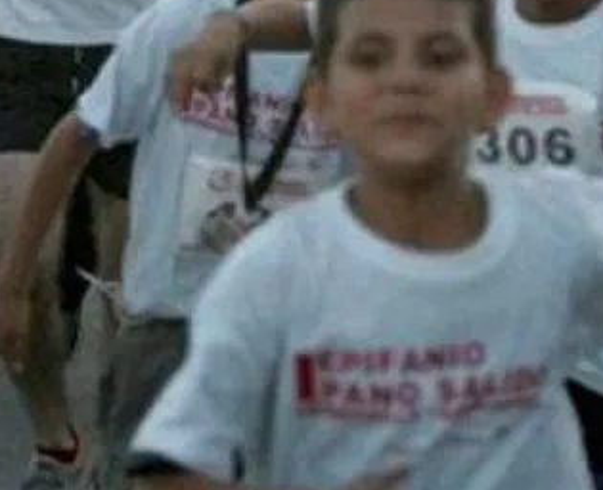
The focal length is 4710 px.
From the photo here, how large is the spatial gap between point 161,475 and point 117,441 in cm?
294

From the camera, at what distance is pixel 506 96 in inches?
237

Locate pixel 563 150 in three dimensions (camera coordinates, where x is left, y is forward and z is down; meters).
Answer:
(-0.42, 7.62, -0.15)

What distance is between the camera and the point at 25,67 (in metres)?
10.8

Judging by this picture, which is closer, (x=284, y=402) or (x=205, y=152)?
(x=284, y=402)

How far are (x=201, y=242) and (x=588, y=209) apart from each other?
7.28ft

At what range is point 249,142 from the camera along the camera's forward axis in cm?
781

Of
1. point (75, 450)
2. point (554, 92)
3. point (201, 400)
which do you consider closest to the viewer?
point (201, 400)

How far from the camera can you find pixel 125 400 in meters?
8.09

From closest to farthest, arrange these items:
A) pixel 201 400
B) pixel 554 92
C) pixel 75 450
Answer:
pixel 201 400 → pixel 554 92 → pixel 75 450

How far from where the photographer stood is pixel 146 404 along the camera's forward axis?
26.4 feet

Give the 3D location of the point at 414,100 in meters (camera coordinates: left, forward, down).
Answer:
(-0.14, 5.69, -0.17)

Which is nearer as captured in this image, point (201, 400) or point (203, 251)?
point (201, 400)

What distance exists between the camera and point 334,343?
552cm

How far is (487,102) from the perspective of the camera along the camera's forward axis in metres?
5.84

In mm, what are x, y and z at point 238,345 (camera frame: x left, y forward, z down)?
(72, 5405, 115)

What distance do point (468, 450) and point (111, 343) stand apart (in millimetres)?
3352

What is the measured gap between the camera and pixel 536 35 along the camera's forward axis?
7.80m

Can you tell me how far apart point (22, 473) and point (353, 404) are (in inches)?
234

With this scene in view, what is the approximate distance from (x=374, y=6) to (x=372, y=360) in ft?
1.56

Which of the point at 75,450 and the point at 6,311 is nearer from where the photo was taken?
the point at 6,311

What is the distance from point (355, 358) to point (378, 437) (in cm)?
12

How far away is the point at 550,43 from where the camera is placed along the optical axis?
7.78 m
